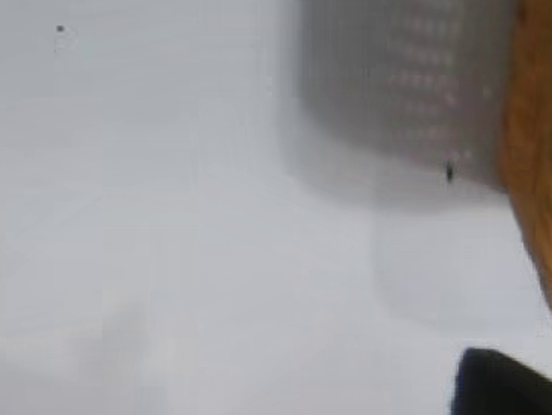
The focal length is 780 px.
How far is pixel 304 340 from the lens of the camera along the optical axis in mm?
338

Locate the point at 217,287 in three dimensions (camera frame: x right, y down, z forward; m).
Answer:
(-0.025, 0.034, 0.325)

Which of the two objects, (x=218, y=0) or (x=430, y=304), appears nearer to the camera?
(x=218, y=0)

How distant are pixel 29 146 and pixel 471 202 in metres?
0.183

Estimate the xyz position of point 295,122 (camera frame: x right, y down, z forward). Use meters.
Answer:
(0.008, -0.034, 0.316)

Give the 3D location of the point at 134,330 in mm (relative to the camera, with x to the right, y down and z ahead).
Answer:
(-60, 52, 323)

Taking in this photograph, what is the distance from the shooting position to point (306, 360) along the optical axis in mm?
341

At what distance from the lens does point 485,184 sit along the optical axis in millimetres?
336

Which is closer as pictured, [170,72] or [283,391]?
[170,72]

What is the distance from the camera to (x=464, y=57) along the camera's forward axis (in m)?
0.322

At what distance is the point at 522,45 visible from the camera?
303 millimetres

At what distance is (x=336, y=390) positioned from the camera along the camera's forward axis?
34.7 centimetres

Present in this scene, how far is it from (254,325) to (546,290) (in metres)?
0.125

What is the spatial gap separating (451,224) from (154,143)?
0.131 metres

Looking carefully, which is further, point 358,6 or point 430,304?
point 430,304

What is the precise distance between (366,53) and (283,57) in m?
0.033

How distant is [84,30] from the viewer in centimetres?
29.2

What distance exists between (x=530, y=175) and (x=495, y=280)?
9.1 centimetres

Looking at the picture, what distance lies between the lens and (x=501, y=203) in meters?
0.340

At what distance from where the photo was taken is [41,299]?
31.2 centimetres

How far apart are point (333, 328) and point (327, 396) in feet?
0.106
